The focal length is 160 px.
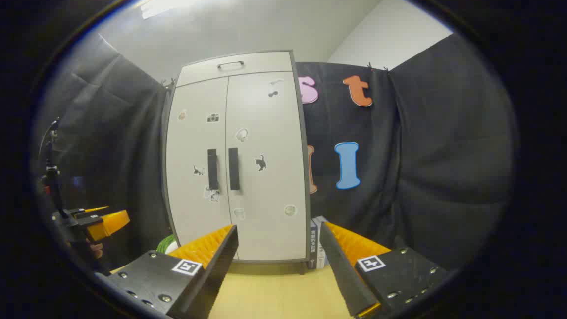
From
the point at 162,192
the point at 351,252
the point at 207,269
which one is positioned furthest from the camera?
the point at 162,192

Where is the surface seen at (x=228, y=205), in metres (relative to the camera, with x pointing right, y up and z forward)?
(-0.182, -0.172, 0.481)

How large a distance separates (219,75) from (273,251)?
781 mm

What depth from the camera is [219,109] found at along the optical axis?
504mm

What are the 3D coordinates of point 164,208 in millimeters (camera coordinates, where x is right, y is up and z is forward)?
(-736, -350, 741)

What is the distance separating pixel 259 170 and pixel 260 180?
0.116 feet

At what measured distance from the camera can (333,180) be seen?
0.87 metres

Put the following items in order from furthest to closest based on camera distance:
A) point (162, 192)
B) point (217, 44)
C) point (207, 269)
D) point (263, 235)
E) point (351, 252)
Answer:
point (217, 44) > point (162, 192) > point (263, 235) > point (351, 252) > point (207, 269)

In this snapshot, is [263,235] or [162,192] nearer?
[263,235]

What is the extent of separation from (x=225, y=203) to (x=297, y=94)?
0.49 meters

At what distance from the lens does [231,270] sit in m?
0.51

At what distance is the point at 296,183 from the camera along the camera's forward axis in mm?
488

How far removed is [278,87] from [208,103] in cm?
26.4

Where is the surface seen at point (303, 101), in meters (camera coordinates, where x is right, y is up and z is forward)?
(0.120, 0.380, 0.863)

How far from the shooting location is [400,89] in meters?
0.75

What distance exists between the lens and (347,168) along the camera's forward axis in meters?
0.87

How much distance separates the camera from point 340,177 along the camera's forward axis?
87.0 centimetres

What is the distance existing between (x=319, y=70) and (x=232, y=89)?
0.67 m

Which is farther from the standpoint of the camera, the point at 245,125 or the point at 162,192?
the point at 162,192

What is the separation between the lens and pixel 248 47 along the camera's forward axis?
1.70m

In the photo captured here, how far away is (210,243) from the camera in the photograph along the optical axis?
104mm

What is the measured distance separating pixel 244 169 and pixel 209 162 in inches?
4.68

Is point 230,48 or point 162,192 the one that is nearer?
point 162,192
